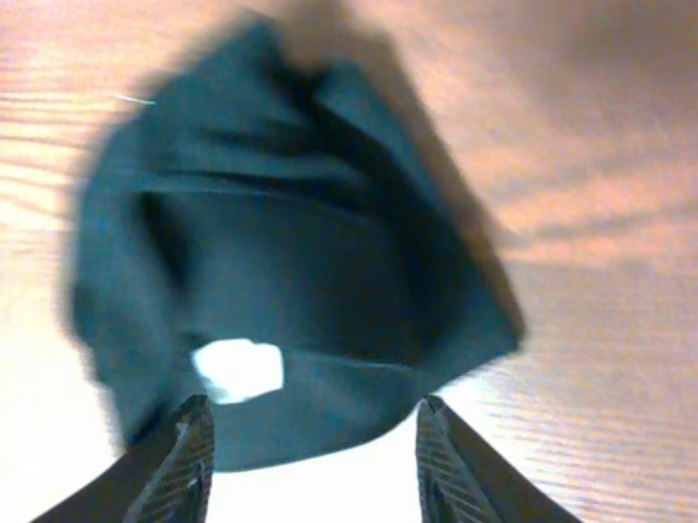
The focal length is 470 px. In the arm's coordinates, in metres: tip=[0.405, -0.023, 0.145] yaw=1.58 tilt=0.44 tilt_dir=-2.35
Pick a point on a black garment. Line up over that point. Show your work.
Black garment: pixel (269, 237)
Going straight down, the gripper lands at: (402, 306)
Gap right in the picture ~ -0.052 m
Gap up in the picture ~ 0.030 m
Picture right, in the arm's axes = (cos(yaw), sin(yaw)) = (cos(1.58), sin(1.58)) = (-0.009, 1.000)
Picture up, in the arm's axes = (-sin(yaw), cos(yaw)) = (-1.000, -0.009)
Move = gap right * picture right + gap up * picture up = -0.052 * (-0.009, 1.000) + 0.030 * (-1.000, -0.009) = (-0.030, -0.052) m
New position = tip + move = (0.405, -0.023) + (-0.030, -0.052) = (0.375, -0.075) m
Distance to move = sqrt((-0.030)**2 + (-0.052)**2) = 0.060 m
Lined up to begin with (within 0.02 m)? 0.060 >= 0.02, so no
